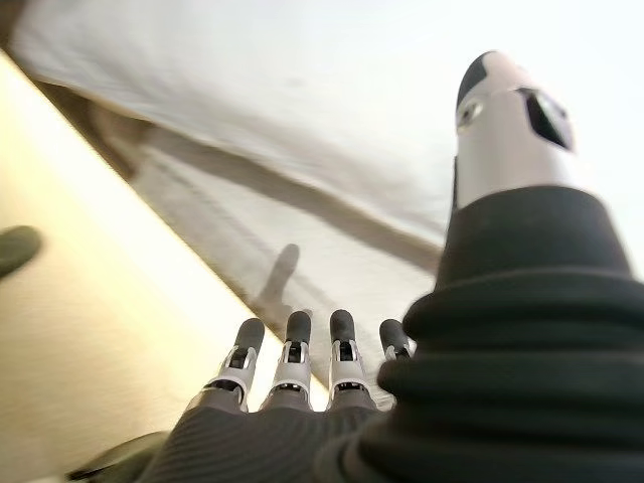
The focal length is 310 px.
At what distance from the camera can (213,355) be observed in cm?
44.8

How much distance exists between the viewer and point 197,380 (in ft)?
1.414

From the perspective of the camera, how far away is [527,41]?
0.671 ft
